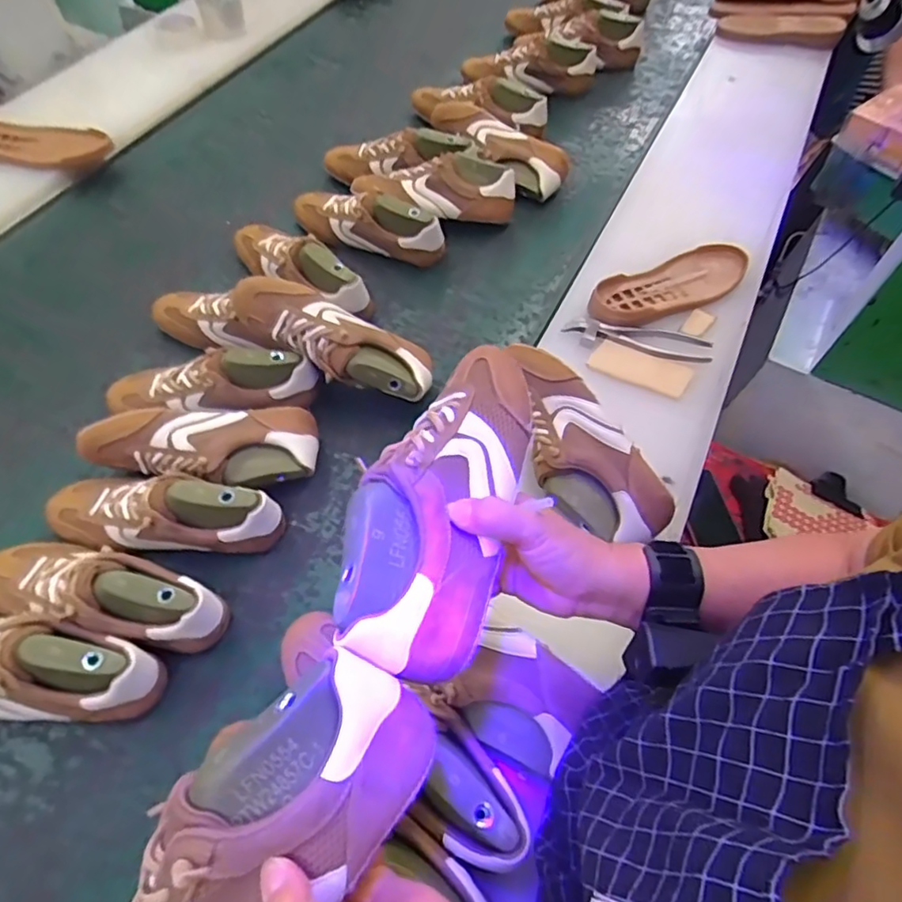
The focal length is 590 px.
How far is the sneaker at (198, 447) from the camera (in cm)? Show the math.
Opposite edges: (76, 447), (319, 447)
True span across the view: about 29.4 cm
Span in pixels = 319 - 76 = 243 px
Depth = focal length * true span / span in pixels = 590 * 29.4 / 243 = 71.4 cm
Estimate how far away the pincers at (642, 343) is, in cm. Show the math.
Opposite edges: (561, 328), (710, 356)
True span across the view: about 20.2 cm
Span in pixels = sqrt((710 - 561)^2 + (356 - 328)^2) = 152 px
Depth = focal length * true span / span in pixels = 590 * 20.2 / 152 = 78.4 cm
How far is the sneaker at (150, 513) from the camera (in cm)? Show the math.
Opposite edges: (45, 508), (284, 516)
True span across the view: about 26.7 cm
Span in pixels = sqrt((284 - 45)^2 + (516 - 508)^2) = 239 px
Depth = focal length * true span / span in pixels = 590 * 26.7 / 239 = 65.9 cm
